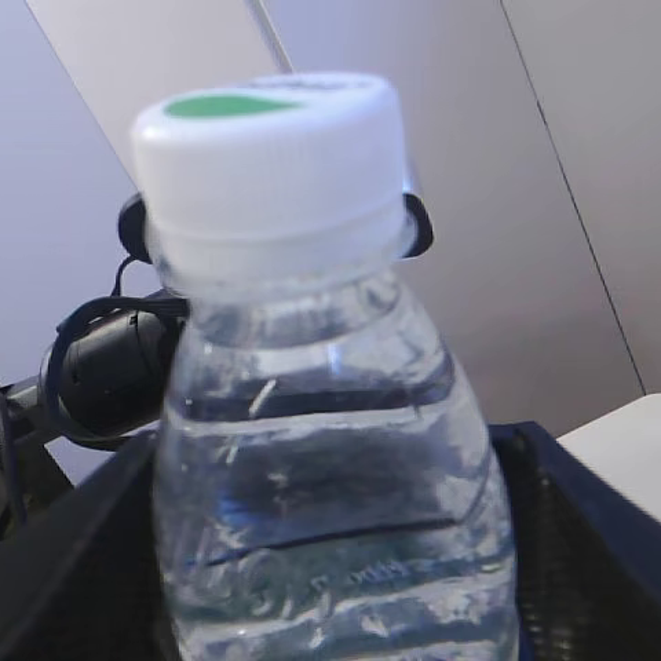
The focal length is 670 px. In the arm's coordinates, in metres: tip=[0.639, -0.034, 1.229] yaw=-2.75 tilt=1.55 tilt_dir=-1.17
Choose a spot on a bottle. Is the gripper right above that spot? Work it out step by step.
Bottle: pixel (333, 515)
Where the gripper would land: (331, 446)
Error right in the picture ≈ 0.003 m
Error up in the picture ≈ -0.025 m
Picture right, in the arm's axes = (cos(yaw), sin(yaw)) = (cos(-2.75), sin(-2.75)) = (-0.924, -0.382)
Picture up, in the arm's axes = (-sin(yaw), cos(yaw)) = (0.382, -0.924)
Move = error right × picture right + error up × picture up = 0.003 × (-0.924, -0.382) + (-0.025) × (0.382, -0.924) = (-0.012, 0.022) m
Goal = tip + move = (0.639, -0.034) + (-0.012, 0.022) = (0.627, -0.012) m
Length of the move = √((-0.012)² + 0.022²) = 0.025 m
Lined up (within 0.02 m)? 0.025 ≥ 0.02, so no
